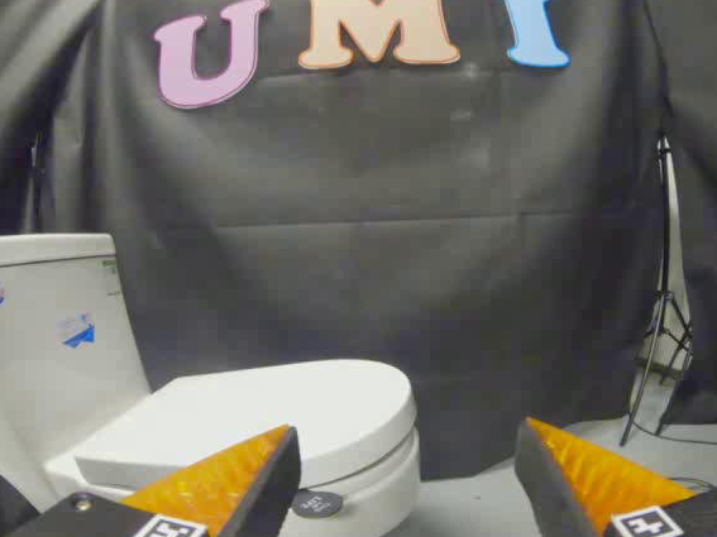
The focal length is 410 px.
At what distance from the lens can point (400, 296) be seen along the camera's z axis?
870 millimetres

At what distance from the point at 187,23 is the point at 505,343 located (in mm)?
1221

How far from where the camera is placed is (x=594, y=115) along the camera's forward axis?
30.47 inches

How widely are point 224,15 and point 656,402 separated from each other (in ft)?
5.996

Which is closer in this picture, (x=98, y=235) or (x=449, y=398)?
(x=98, y=235)

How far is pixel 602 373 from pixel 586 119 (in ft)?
2.466

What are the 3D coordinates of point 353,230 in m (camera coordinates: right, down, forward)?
(-0.012, -0.091, 0.868)

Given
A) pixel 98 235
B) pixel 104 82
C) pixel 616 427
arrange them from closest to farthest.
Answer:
pixel 98 235
pixel 104 82
pixel 616 427

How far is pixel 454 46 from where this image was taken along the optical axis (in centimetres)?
80.2

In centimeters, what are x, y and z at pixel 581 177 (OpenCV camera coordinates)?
(48.6, -23.6, 80.3)

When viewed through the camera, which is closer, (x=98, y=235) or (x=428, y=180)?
(x=98, y=235)

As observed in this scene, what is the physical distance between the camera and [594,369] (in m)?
0.922

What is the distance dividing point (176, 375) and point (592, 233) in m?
1.066

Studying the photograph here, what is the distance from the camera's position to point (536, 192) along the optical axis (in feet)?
2.694

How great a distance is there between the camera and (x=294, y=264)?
880 millimetres

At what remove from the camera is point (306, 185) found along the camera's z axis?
870mm

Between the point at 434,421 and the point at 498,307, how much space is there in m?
0.345

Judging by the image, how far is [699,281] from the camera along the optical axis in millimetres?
825

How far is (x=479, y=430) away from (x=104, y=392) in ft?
2.686

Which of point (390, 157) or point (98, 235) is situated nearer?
point (98, 235)

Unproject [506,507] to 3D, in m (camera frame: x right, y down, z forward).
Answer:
(0.314, 0.621, 0.744)

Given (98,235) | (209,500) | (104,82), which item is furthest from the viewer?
(104,82)

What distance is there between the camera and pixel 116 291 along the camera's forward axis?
661 millimetres
